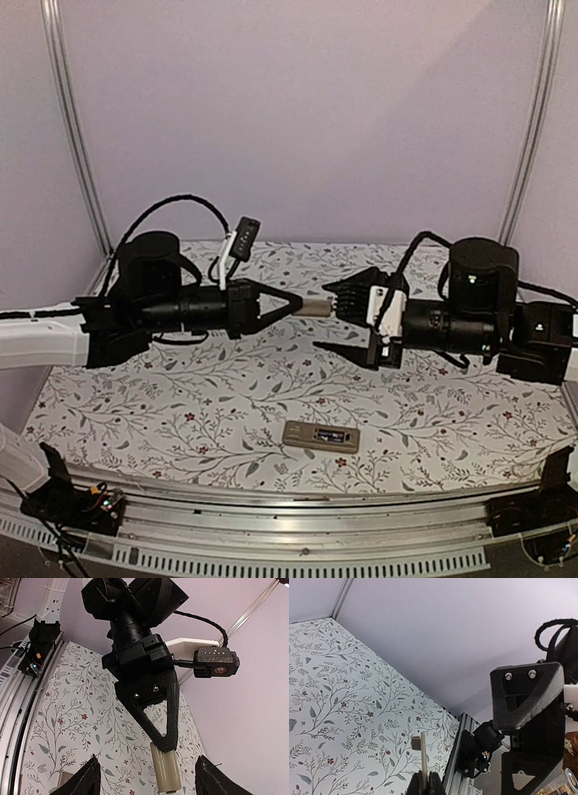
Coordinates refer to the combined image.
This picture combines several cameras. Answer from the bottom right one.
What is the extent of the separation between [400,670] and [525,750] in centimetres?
64.7

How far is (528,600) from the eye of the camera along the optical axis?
1.803 feet

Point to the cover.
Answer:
(423, 753)

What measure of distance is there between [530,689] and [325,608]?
818 mm

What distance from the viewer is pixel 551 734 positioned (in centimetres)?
15.2

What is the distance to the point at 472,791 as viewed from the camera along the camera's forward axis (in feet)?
1.55

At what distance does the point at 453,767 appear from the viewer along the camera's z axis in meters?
0.51

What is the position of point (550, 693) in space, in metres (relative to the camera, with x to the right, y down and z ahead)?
(0.083, 0.005, 0.114)

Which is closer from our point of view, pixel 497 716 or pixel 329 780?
pixel 497 716

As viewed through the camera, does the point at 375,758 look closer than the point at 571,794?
Yes

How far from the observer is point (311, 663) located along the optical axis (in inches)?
17.91

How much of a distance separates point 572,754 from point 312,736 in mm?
4215

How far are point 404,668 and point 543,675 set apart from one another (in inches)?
26.38

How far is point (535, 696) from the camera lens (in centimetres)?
11.2

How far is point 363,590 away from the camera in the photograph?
26.59 inches

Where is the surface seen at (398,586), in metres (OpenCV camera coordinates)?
(-0.132, -0.383, 0.641)

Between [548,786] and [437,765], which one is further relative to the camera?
[548,786]

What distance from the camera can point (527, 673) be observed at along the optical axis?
142 millimetres
